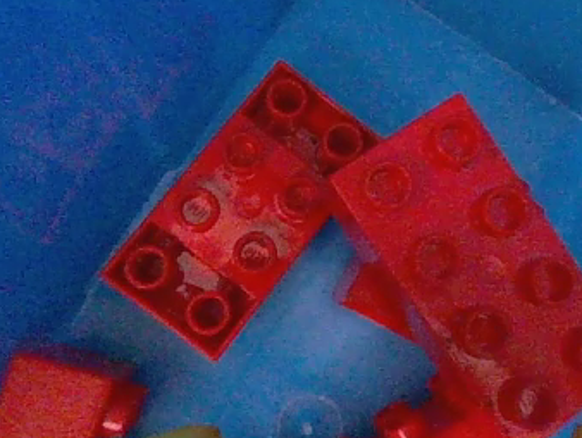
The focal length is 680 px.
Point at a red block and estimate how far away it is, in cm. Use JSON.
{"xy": [436, 206], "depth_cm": 12.7}
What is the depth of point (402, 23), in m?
0.18
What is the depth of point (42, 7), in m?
0.07
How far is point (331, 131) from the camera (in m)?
0.16
